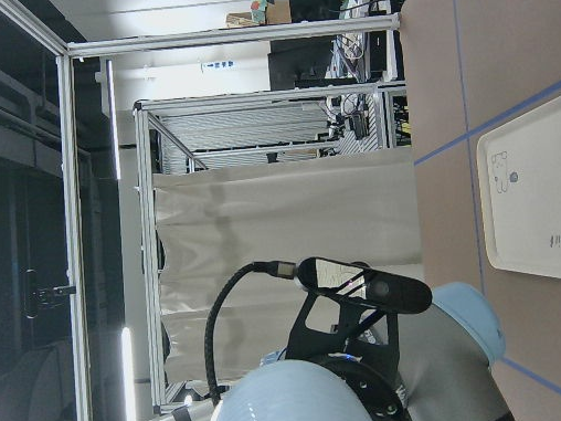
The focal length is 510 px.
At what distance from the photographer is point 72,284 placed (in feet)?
4.358

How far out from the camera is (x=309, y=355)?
0.362 meters

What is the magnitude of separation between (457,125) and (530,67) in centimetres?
30.2

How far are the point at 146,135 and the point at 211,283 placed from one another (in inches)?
24.91

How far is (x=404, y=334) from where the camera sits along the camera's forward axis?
0.421 meters

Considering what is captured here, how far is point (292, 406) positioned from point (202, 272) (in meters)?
1.773

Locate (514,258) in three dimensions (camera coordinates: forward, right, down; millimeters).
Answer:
(809, 363, 74)

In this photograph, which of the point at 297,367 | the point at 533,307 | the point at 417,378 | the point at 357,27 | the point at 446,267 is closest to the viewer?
the point at 297,367

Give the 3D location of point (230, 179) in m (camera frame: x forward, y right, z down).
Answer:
(1.960, -0.194, -0.119)

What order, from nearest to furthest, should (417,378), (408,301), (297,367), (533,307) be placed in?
(297,367) < (408,301) < (417,378) < (533,307)

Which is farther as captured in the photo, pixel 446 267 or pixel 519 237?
pixel 446 267

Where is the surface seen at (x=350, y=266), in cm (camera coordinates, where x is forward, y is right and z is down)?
(37.1, 5.0, 4.1)

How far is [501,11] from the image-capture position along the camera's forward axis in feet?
2.575

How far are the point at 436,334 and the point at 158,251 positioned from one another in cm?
170.0

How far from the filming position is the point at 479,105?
89.9 centimetres

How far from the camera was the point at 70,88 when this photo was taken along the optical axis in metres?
1.377

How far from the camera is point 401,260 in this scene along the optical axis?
6.380ft

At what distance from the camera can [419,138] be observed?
129.2 cm

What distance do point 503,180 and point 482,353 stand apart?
0.487 metres

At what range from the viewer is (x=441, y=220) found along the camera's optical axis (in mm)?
1169

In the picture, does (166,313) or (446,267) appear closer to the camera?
(446,267)

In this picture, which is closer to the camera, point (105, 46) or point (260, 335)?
point (105, 46)

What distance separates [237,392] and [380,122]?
6.040 feet
